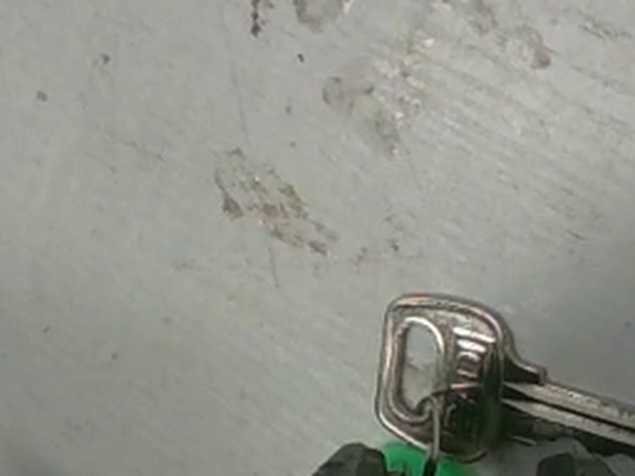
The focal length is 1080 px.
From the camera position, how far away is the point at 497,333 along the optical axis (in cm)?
15.0

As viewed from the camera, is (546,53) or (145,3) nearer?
(546,53)

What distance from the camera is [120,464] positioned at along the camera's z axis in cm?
20.0

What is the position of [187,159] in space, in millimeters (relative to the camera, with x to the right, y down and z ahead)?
(-19, -12, 172)

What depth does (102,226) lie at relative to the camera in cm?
18.6

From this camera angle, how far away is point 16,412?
21.1 cm

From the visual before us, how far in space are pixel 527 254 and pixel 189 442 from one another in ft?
0.245

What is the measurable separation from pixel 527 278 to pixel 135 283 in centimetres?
7.0

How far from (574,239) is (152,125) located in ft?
0.229

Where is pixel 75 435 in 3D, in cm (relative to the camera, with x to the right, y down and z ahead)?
(-4.4, 3.6, 20.4)

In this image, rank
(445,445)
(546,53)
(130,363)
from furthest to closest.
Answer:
(130,363) > (445,445) > (546,53)

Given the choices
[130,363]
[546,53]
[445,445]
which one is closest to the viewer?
[546,53]

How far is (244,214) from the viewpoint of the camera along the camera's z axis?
0.554ft

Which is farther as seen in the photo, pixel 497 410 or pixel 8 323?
pixel 8 323

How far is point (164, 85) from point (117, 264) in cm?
3.3

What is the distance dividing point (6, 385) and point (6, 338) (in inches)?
0.40

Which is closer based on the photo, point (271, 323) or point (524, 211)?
point (524, 211)

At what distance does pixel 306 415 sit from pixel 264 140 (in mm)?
44

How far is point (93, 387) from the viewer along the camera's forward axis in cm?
19.8

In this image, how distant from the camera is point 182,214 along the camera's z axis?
17.6 cm

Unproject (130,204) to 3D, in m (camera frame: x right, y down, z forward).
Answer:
(-0.029, -0.005, 0.181)

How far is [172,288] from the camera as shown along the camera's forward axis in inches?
7.12

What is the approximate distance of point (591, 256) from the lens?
14.0 cm
